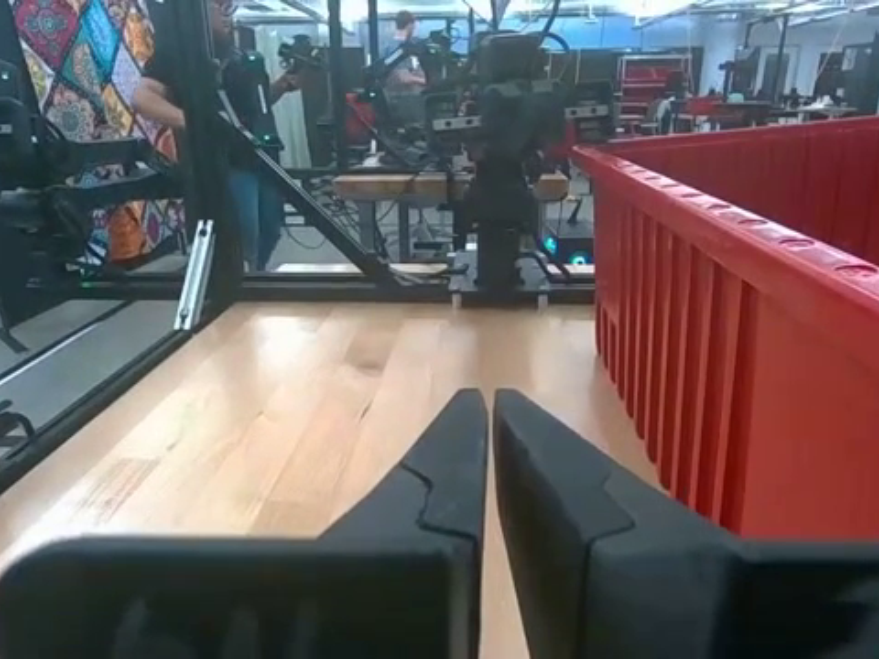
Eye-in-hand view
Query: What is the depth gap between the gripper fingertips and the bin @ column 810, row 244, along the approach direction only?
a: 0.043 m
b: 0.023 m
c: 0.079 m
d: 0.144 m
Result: c
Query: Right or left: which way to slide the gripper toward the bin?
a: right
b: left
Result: a
